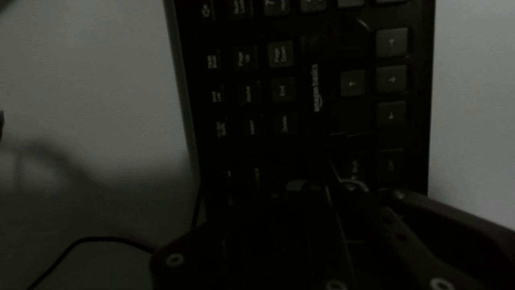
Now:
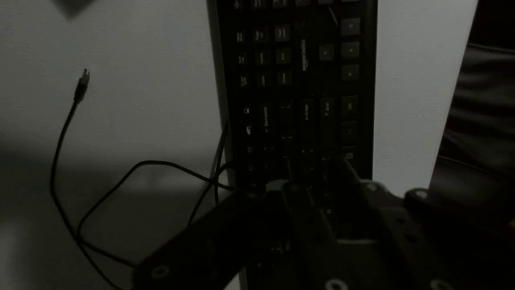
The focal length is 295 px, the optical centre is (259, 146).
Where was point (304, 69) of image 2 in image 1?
[317, 109]
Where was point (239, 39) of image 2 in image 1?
[213, 65]
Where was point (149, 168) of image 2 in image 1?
[90, 247]
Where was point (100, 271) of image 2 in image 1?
out of view
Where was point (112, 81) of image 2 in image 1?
[34, 126]
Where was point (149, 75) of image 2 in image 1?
[85, 118]
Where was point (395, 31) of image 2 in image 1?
[460, 48]
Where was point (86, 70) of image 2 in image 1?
out of view
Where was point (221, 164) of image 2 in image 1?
hidden
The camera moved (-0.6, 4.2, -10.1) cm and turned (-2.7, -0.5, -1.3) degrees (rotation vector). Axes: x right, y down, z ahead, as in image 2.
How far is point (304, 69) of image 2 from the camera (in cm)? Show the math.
In image 1: (317, 109)
Lens distortion: small
With the camera's turn undone = (317, 109) rotated by (2.7, 0.5, 1.3) degrees = (321, 96)
Shift in y = 96 - 69 = 27 px
Pixels from centre = 96 - 146 = -50 px
Depth = (focal length * move down - pixels from centre * move ahead) / shift = (295 * 4.2 - (-50) * (-10.1)) / 27 = (1239 - 505) / 27 = 734 / 27 = 27.2 cm
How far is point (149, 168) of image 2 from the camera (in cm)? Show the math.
In image 1: (90, 247)
Lens distortion: small
With the camera's turn undone = (90, 247) rotated by (2.7, 0.5, 1.3) degrees = (94, 228)
Shift in y = 228 - 168 = 60 px
Pixels from centre = 228 - 146 = 82 px
Depth = (focal length * move down - pixels from centre * move ahead) / shift = (295 * 4.2 - 82 * (-10.1)) / 60 = (1239 - (-828.2)) / 60 = 2067.2 / 60 = 34.5 cm
